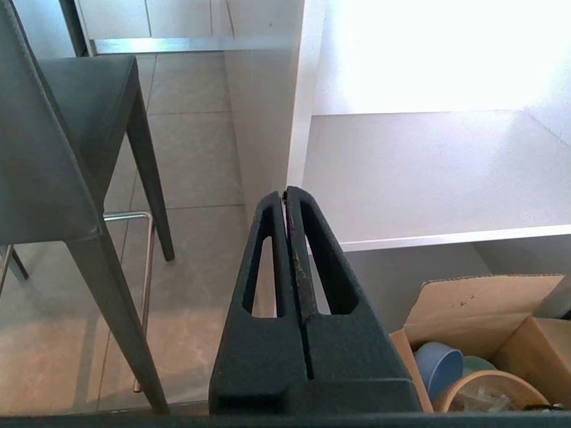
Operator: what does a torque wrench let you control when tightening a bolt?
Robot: how much torque is applied
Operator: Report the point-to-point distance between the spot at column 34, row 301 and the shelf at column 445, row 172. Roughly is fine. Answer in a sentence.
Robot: It comes to 967 mm.
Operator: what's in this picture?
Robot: a black gripper points toward a white shelving unit, with a grey bar stool on a tiled floor to the left and an open cardboard box holding bowls or cups at the lower right.
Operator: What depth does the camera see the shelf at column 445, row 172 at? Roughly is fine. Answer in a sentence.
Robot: The camera is 628 mm from the shelf at column 445, row 172.
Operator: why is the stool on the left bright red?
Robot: it isn't red, the stool is grey.
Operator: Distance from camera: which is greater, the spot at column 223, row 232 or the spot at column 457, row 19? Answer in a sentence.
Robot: It would be the spot at column 223, row 232.
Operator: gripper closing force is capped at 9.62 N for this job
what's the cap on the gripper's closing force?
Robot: it's capped at 9.62 N.
